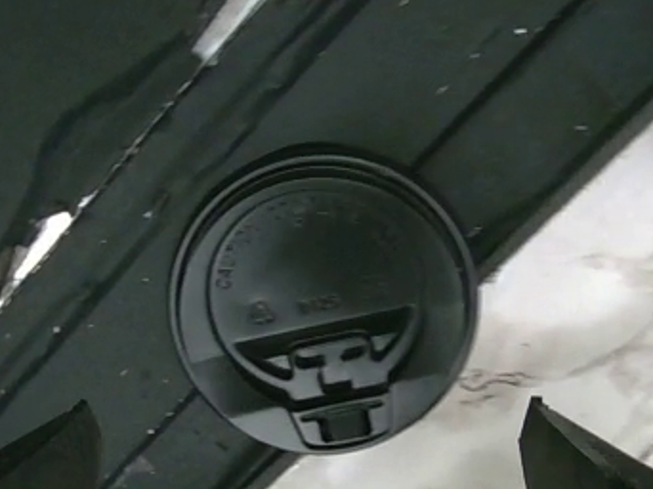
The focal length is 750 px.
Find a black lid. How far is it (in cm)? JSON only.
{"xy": [325, 279], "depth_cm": 20.5}
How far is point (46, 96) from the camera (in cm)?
20.2
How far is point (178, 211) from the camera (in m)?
0.214
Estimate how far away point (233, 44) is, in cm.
19.8
